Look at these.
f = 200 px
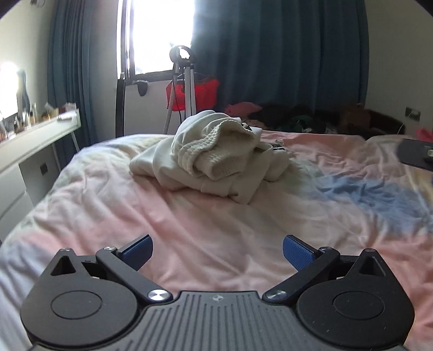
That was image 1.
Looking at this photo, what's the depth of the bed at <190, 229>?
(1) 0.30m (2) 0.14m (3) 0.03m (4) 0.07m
(1)
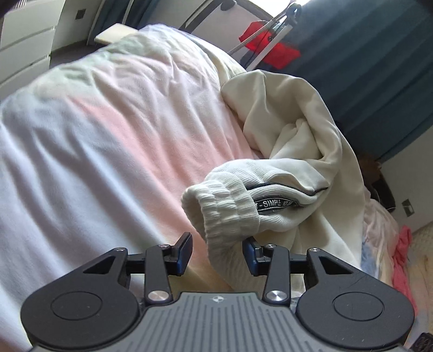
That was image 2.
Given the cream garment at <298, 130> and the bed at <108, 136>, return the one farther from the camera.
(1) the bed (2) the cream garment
(2)
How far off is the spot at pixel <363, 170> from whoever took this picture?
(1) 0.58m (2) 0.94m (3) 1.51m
(3)
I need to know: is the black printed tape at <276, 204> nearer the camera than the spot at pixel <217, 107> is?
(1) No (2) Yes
(2)
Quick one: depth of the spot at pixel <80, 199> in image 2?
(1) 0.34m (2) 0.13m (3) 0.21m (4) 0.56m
(2)
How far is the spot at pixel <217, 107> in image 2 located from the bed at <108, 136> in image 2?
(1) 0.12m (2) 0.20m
(2)
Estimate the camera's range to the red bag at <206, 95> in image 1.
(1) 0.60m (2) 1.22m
(2)
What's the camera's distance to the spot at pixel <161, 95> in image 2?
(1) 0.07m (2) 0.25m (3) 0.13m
(2)
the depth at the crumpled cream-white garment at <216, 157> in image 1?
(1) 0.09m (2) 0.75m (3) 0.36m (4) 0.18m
(3)
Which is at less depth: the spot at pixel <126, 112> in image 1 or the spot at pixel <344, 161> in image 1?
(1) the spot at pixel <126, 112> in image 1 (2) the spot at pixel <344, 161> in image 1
(2)
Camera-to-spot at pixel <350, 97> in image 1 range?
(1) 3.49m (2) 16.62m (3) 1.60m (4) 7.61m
(3)
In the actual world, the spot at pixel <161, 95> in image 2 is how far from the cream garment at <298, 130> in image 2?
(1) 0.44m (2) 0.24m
(2)
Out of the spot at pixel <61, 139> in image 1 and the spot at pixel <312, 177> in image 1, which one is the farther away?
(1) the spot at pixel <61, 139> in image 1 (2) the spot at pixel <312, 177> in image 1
(1)
